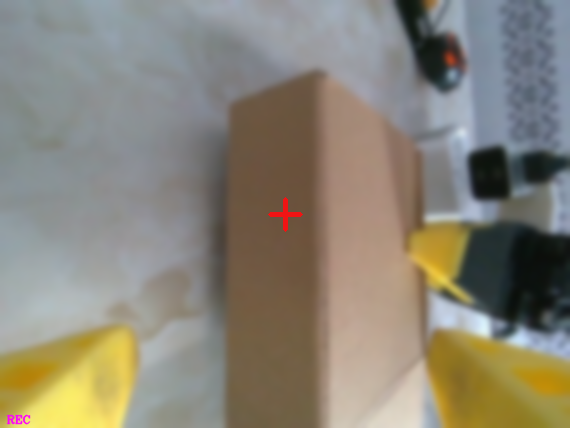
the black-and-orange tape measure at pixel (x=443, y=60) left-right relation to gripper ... right
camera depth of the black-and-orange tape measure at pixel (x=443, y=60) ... 0.370 metres
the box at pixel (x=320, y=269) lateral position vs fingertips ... right: 0.015 metres
